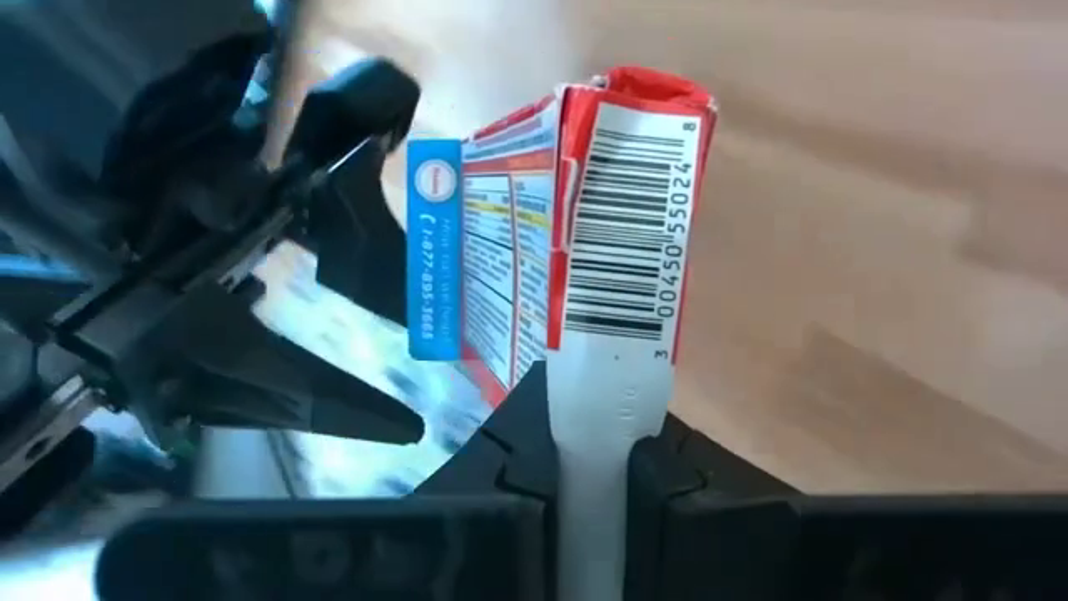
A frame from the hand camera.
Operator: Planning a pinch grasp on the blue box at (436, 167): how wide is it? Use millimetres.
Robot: 14 mm.
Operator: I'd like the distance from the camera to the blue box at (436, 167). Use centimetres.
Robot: 14.6 cm.
